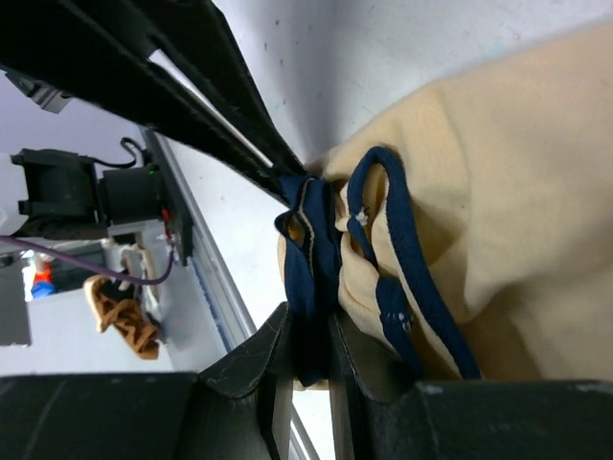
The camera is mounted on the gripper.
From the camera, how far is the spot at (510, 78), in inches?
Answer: Estimated at 2.8 inches.
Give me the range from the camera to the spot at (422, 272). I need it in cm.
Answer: Looks like 8.2 centimeters.
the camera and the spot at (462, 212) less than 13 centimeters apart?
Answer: Yes
